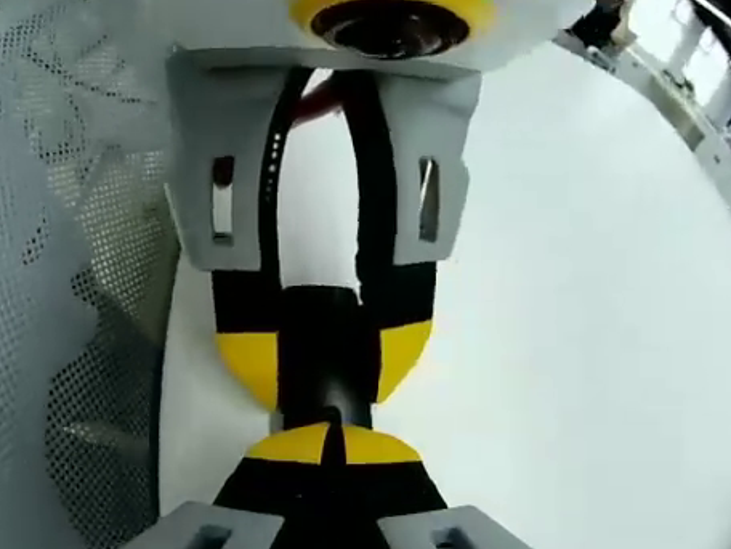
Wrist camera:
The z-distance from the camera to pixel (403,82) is 8.8 centimeters.
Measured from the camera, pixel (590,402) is 17.4 centimeters away.
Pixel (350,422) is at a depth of 13.7 centimeters.
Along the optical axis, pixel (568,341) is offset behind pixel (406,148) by 9.3 centimeters.
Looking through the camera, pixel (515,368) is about 17.6 centimeters away.
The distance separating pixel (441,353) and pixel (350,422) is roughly 6.2 centimeters.
